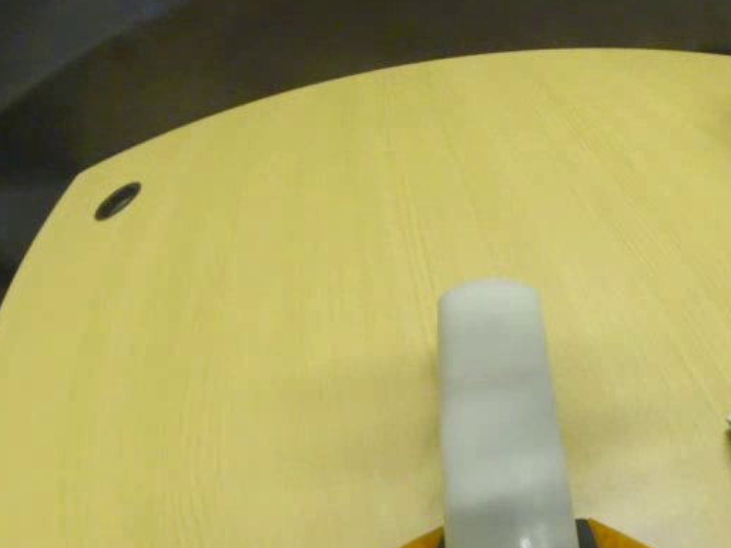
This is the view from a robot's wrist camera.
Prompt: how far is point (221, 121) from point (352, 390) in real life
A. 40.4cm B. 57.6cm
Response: A

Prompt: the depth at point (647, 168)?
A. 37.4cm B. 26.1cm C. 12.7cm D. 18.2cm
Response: B

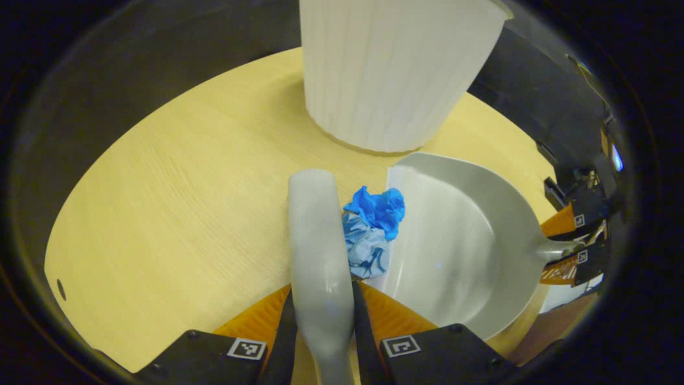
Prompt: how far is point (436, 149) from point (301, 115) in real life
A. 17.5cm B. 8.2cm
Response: A

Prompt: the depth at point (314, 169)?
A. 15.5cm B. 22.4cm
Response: A

